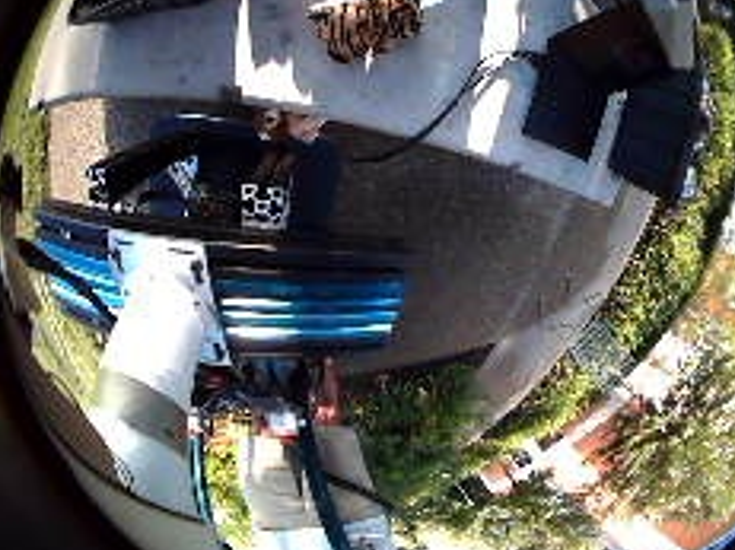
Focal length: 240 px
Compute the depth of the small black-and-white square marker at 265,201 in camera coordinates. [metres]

About 0.255 m.

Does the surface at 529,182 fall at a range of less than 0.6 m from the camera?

no

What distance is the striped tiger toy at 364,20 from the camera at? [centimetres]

The camera is 19.4 cm from the striped tiger toy at 364,20.

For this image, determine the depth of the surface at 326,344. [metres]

Looks like 0.353 m.

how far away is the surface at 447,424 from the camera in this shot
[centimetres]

Somewhere near 166.5 cm.

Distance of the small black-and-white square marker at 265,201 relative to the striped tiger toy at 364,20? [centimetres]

It's about 25.7 cm.

